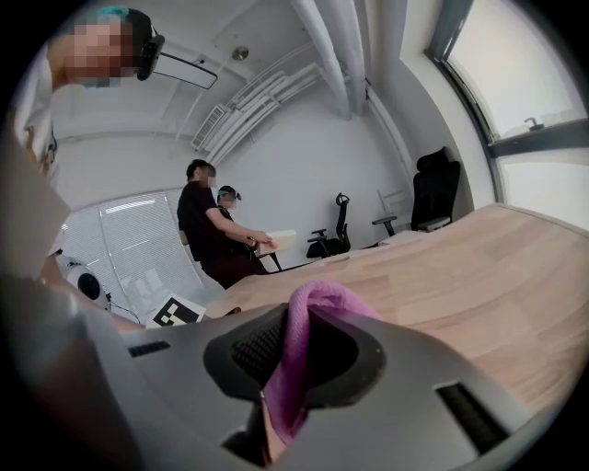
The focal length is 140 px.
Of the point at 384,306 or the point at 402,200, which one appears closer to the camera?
the point at 384,306

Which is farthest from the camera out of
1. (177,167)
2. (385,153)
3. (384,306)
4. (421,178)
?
(177,167)

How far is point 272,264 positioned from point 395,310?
2653mm

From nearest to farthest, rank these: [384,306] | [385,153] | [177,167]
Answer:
[384,306] → [385,153] → [177,167]

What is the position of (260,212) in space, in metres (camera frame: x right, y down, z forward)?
(-0.710, -0.528, 2.637)

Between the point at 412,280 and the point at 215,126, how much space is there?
287.5cm

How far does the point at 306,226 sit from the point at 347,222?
666 millimetres

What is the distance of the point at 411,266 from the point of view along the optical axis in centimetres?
25.9

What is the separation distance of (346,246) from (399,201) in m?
0.97

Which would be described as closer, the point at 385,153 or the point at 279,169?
the point at 385,153

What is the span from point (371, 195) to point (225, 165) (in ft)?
9.74

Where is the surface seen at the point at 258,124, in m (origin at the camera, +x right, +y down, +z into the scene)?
(-0.746, -2.191, 2.159)

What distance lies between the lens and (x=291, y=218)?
2409 millimetres

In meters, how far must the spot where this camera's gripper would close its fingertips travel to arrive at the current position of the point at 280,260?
2.67

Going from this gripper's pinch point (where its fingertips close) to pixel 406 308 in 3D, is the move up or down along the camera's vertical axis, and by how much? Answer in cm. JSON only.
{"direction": "down", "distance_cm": 5.5}

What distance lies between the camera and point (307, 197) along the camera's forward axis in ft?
7.18

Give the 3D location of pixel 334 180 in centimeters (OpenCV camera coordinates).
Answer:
(54.7, -88.1, 194.4)

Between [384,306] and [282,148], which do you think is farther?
[282,148]

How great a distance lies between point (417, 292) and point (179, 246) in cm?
269.9

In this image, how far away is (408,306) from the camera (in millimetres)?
175

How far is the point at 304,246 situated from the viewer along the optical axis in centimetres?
244.5

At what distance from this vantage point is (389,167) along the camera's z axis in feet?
5.12

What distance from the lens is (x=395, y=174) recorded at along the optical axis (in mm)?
1554

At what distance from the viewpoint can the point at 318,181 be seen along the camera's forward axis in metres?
2.05

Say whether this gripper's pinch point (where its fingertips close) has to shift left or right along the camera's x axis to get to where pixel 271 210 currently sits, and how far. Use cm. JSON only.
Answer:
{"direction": "left", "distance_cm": 48.4}

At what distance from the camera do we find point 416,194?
103.6cm

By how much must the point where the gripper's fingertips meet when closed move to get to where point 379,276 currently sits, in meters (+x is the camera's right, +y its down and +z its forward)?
(0.197, 0.031, 0.186)
